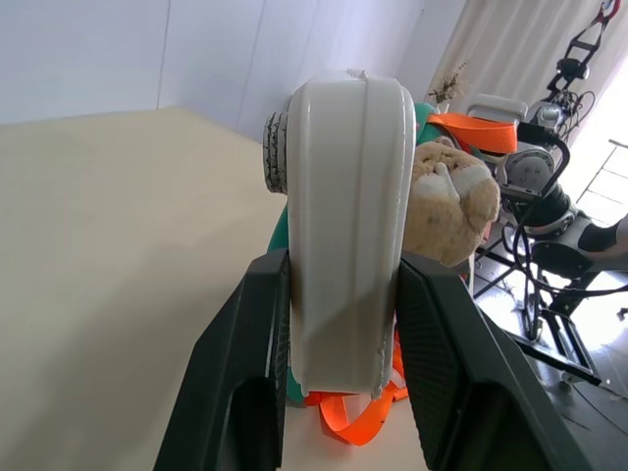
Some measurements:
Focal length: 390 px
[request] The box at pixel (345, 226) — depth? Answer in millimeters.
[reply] 83 millimeters
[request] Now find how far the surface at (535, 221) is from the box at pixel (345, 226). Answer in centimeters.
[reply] 43.2 centimeters
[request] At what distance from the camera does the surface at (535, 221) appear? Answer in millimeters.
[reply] 436 millimeters
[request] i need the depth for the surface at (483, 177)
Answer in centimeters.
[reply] 20.9 centimeters
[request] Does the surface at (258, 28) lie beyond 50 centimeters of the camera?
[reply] Yes
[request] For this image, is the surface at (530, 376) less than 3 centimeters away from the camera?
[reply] No
